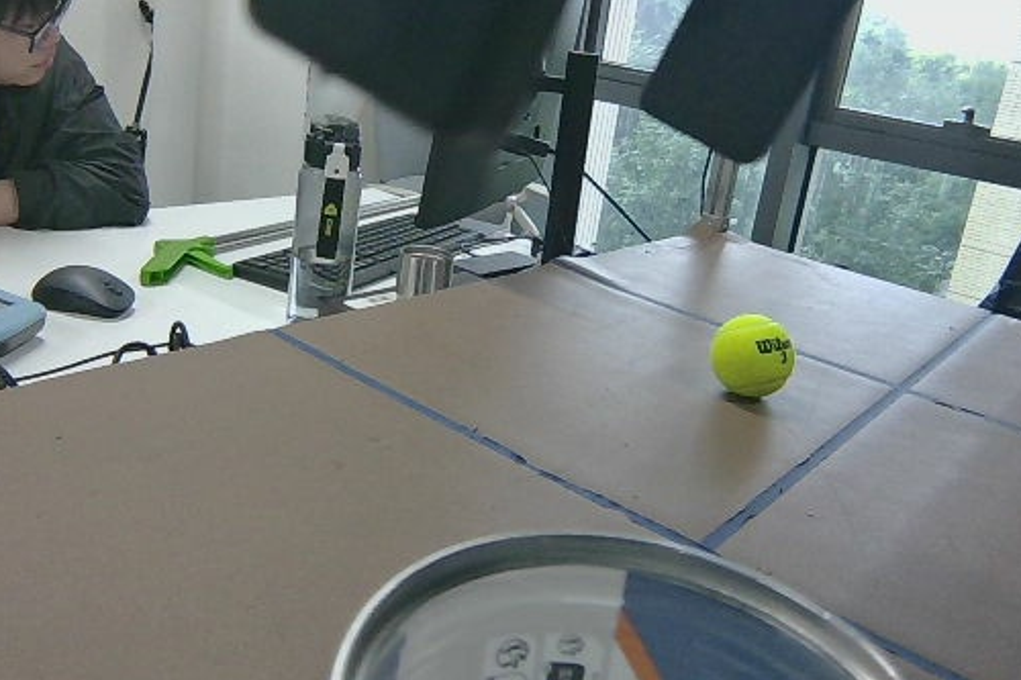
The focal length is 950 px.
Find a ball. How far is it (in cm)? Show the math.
Location: (752, 358)
Edges: (711, 356), (793, 356)
Size in pixels = 793 - 711 = 82 px
Real size ≈ 6.4 cm
Depth = focal length × real size / size in pixels = 950 × 6.4 / 82 = 74.1 cm
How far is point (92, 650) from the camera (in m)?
0.40
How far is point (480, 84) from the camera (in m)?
0.13
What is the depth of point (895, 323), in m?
1.06
